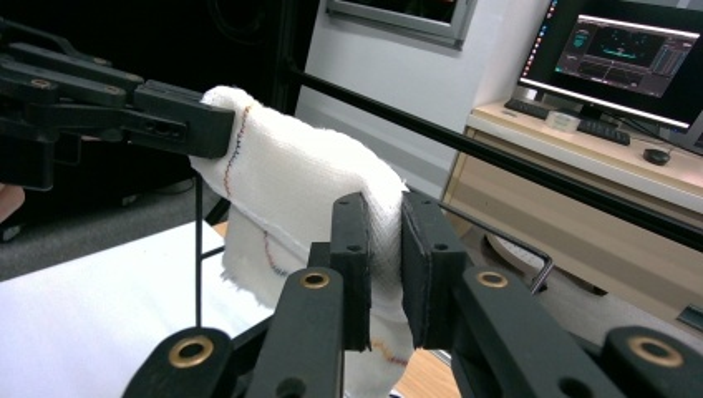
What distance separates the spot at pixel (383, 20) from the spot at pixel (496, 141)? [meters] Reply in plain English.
Straight-line distance, the spot at pixel (383, 20) to the spot at pixel (496, 141): 0.63 m.
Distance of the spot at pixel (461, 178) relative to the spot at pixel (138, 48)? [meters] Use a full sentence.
The distance separating the spot at pixel (138, 48) and the spot at pixel (461, 178) is roughly 1.24 m.
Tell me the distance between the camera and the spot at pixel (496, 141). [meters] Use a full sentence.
From the lens, the spot at pixel (496, 141) is about 1.25 m away.
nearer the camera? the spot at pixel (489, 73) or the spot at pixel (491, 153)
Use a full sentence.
In the depth comparison of the spot at pixel (489, 73) and the spot at pixel (491, 153), the closer one is the spot at pixel (491, 153).
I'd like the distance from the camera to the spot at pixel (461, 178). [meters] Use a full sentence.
The distance between the camera and the spot at pixel (461, 178) comes out to 1.41 m.
